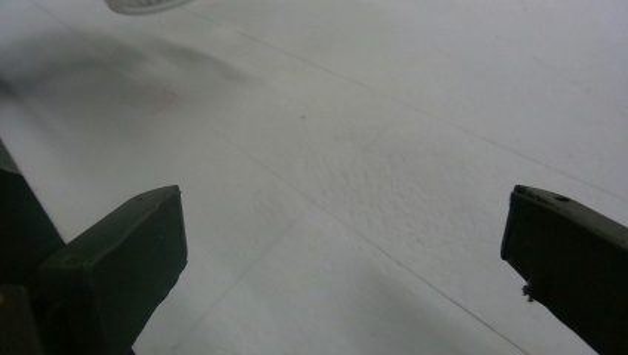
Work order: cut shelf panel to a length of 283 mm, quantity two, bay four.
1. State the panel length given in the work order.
283 mm
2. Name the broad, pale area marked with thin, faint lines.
A flat white surface, perhaps a sheet
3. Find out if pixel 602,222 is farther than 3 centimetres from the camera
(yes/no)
Yes.
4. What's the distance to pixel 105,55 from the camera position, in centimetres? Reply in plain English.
Approximately 30.2 centimetres.
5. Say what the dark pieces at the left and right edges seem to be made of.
Dark plastic or rubber
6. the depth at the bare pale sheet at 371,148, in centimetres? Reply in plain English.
Its depth is about 19.9 centimetres.
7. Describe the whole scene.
Two dark gripper fingers reach in from the left and right over a pale surface crossed by faint straight lines. Part of a light, rounded object shows at the top edge, and soft shadows fall on the upper left. The area between the fingers holds no object.
